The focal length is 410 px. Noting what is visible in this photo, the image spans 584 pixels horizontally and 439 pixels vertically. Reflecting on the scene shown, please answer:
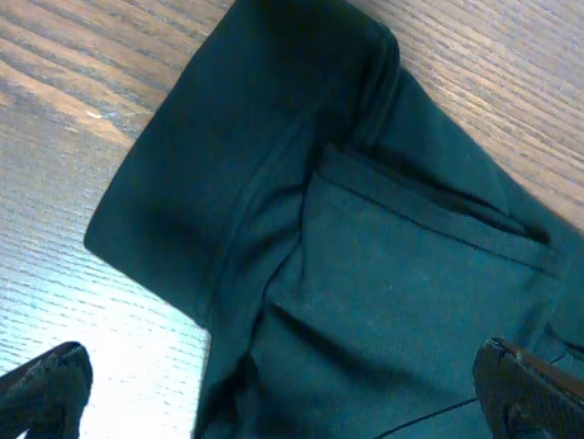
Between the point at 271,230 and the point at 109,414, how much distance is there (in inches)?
4.83

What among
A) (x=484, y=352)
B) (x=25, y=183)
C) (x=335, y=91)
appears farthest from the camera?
(x=335, y=91)

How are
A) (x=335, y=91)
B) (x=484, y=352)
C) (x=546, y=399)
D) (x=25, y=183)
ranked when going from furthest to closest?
(x=335, y=91)
(x=25, y=183)
(x=484, y=352)
(x=546, y=399)

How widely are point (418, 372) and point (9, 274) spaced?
0.224 meters

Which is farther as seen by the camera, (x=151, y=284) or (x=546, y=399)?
(x=151, y=284)

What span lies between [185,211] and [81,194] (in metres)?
0.050

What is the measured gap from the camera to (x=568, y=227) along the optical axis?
0.265m

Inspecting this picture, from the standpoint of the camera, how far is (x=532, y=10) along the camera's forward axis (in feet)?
0.845

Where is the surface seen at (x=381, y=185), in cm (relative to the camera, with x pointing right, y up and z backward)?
(5.1, 1.9, -23.5)

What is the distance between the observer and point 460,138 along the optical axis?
0.246m

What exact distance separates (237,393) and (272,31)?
0.194 meters

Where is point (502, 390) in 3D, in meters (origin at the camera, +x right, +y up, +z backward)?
(0.043, -0.035, -0.085)

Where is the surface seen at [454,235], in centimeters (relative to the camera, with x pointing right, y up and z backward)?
(9.6, -0.9, -24.6)

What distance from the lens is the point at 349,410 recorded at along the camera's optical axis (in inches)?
9.18

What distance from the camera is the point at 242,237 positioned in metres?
0.217

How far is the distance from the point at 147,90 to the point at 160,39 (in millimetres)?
27

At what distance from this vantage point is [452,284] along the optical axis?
0.809ft

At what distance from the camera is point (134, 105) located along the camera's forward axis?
20.2cm

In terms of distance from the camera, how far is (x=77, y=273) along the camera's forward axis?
198 mm

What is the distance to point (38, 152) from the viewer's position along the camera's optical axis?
7.57 inches

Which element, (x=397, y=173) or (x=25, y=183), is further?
(x=397, y=173)

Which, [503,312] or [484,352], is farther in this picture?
[503,312]

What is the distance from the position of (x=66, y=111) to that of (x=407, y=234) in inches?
7.51
